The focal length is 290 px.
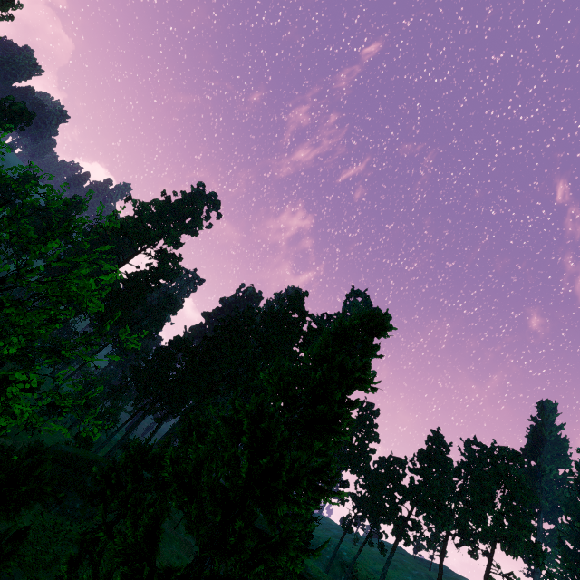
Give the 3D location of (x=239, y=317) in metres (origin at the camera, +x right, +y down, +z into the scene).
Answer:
(-11.09, 6.10, 63.97)

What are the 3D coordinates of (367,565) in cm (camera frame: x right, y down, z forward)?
(1713, 6102, 6412)

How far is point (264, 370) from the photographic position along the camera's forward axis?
52531 mm

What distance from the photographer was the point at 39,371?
63125 mm

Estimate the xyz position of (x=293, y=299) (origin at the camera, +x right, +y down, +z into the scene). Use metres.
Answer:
(0.65, 1.96, 59.84)

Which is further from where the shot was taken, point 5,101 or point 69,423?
point 5,101

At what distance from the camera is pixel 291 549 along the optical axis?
9984mm

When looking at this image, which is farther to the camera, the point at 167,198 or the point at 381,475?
the point at 167,198

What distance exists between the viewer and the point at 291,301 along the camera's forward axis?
59188 millimetres

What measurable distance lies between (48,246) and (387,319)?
16.2 meters

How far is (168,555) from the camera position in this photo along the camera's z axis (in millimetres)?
31672

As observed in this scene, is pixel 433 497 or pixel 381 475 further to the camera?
pixel 381 475

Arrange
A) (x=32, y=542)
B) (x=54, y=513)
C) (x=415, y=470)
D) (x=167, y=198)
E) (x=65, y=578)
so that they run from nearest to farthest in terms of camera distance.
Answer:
(x=65, y=578), (x=32, y=542), (x=54, y=513), (x=415, y=470), (x=167, y=198)

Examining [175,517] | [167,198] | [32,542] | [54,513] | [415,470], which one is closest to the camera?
[32,542]

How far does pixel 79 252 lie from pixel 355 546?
100 metres

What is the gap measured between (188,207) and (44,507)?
195ft

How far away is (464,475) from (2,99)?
123 m

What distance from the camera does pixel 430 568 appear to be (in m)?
74.6

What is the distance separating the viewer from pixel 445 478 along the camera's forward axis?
54875mm

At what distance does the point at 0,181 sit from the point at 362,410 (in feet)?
223

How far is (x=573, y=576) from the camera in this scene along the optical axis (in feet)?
210

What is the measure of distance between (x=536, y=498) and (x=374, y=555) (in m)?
43.7

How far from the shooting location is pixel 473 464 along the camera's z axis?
57.3m
